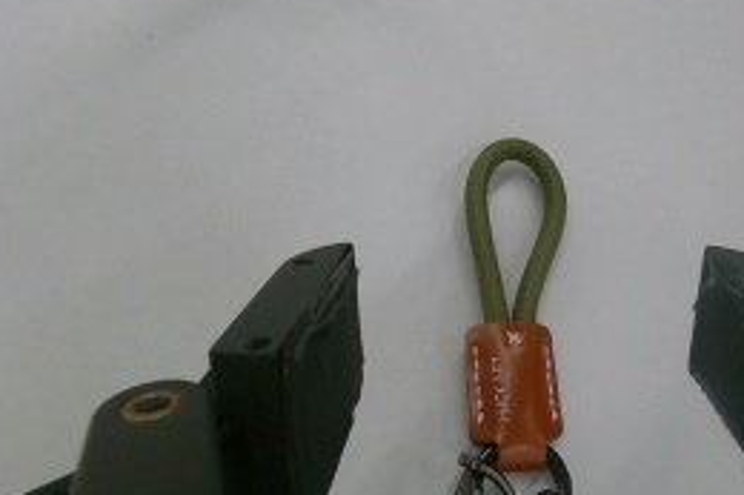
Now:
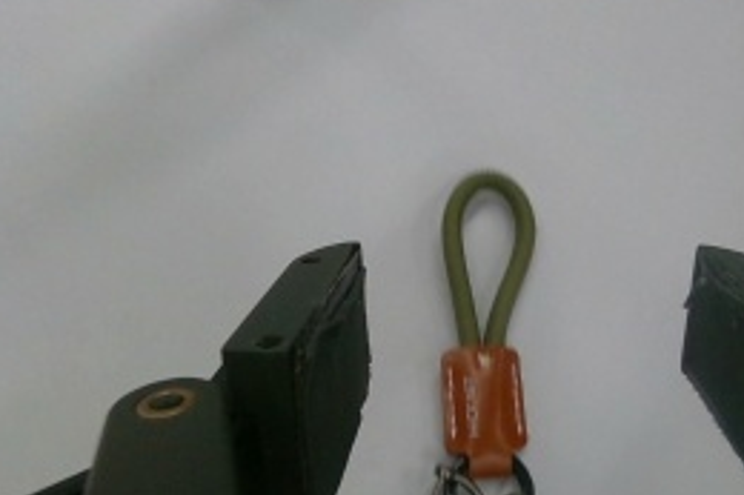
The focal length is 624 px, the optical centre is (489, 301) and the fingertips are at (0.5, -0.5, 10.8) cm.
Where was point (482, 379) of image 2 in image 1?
[511, 358]
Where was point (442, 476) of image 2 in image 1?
[467, 467]
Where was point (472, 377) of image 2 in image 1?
[501, 357]
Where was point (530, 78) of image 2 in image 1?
[557, 52]
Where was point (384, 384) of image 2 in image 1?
[400, 365]
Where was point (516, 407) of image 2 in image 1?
[549, 392]
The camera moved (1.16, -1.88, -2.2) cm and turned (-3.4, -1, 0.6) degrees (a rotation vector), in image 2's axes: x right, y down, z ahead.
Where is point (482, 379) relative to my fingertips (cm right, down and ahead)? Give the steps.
Same point in image 1: (511, 358)
Lens distortion: small
Corrected for the turn = (511, 358) rotated by (3.4, 1, -0.6) degrees = (522, 321)
Disparity in y = 321 - 379 = -58 px
Pixels from centre = 321 - 301 = 20 px
Depth = (focal length · move down - pixels from centre · move ahead) / disparity = (624 · (-1.88) - 20 · (-2.2)) / (-58) = (-1173.12 - (-44)) / (-58) = -1129.12 / (-58) = 19.5 cm
Right of the camera = (x - centre x) · depth / focal length = (482 - 489) · 19.5 / 624 = -0.2 cm
Down from the camera = (y - centre y) · depth / focal length = (379 - 301) · 19.5 / 624 = 2.4 cm
Offset = (right, down, depth) - fingertips = (-0.2, 2.4, 19.5) - (0.5, -0.5, 10.8) = (-0.7, 2.9, 8.7) cm
Between the fingers? no
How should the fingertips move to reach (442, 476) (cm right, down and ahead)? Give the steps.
Same point in image 1: (467, 467)
Lens distortion: small
Corrected for the turn = (467, 467) rotated by (3.4, 1, -0.6) degrees = (480, 428)
Disparity in y = 428 - 476 = -48 px
Pixels from centre = 428 - 301 = 127 px
Depth = (focal length · move down - pixels from centre · move ahead) / disparity = (624 · (-1.88) - 127 · (-2.2)) / (-48) = (-1173.12 - (-279.4)) / (-48) = -893.72 / (-48) = 18.6 cm
Right of the camera = (x - centre x) · depth / focal length = (442 - 489) · 18.6 / 624 = -1.4 cm
Down from the camera = (y - centre y) · depth / focal length = (476 - 301) · 18.6 / 624 = 5.2 cm
Offset = (right, down, depth) - fingertips = (-1.4, 5.2, 18.6) - (0.5, -0.5, 10.8) = (-1.9, 5.7, 7.8) cm
Between the fingers? no
